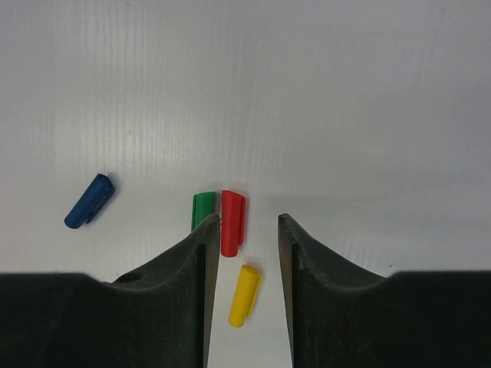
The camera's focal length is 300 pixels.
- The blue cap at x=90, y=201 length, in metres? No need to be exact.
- 0.04 metres.
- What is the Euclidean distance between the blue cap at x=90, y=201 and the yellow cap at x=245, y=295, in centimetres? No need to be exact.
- 12 centimetres.
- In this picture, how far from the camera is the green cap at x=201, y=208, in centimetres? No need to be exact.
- 19 centimetres.
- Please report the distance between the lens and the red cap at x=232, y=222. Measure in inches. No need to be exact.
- 7 inches.
